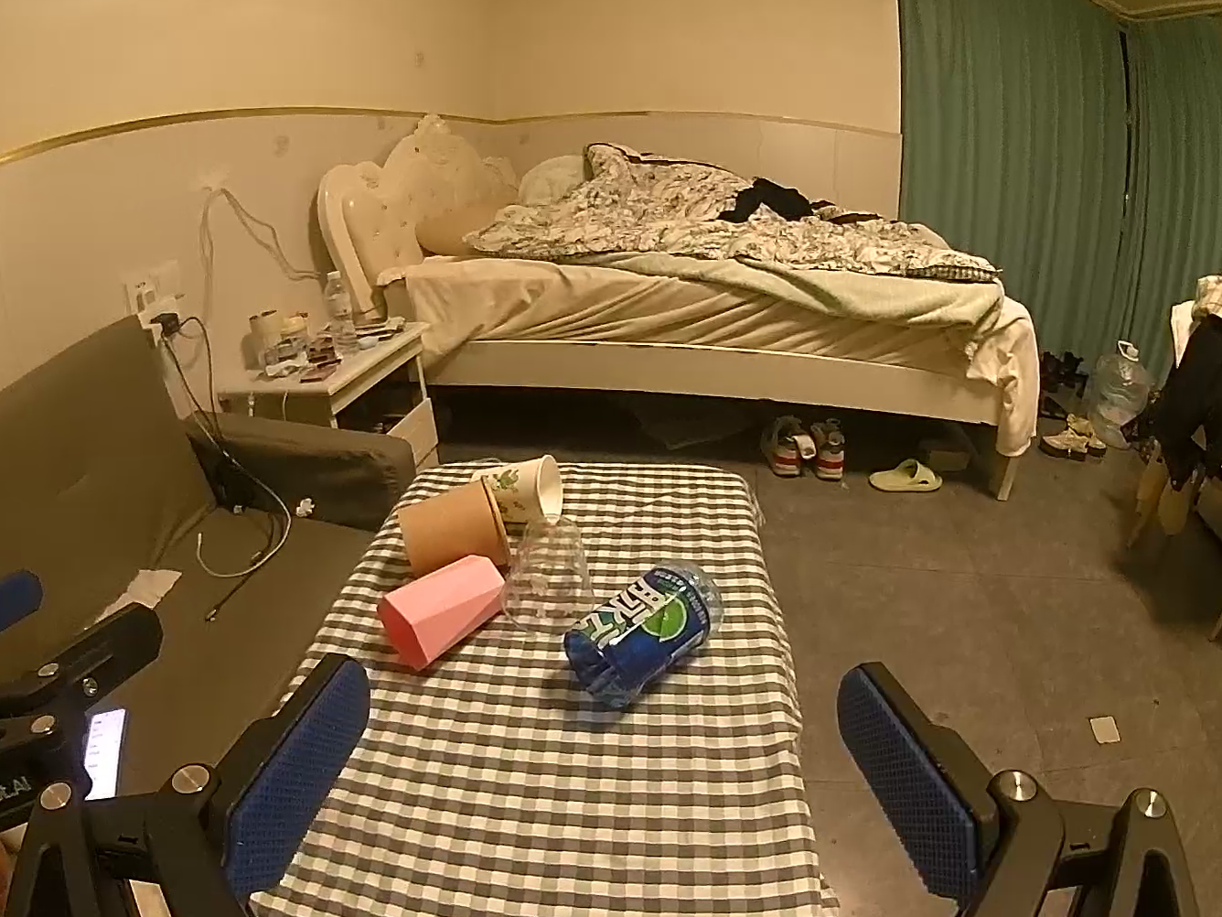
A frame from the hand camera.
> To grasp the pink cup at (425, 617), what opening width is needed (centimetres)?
About 5.5 centimetres.
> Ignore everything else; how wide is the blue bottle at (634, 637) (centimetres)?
About 6.2 centimetres.
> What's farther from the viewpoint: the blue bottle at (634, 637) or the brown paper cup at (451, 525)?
The brown paper cup.
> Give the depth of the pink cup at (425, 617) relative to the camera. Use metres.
About 0.393 metres.
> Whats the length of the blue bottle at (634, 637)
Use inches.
About 4.8 inches.
